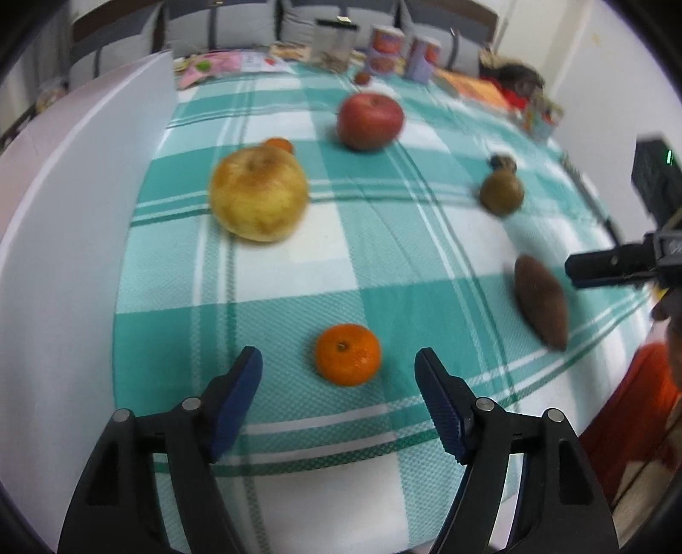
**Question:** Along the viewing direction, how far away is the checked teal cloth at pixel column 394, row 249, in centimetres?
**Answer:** 18.5 cm

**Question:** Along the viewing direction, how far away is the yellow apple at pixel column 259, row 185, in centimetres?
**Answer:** 13.5 cm

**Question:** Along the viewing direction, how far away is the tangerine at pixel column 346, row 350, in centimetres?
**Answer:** 12.2 cm

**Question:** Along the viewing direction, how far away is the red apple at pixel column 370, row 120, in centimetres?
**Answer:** 20.7 cm

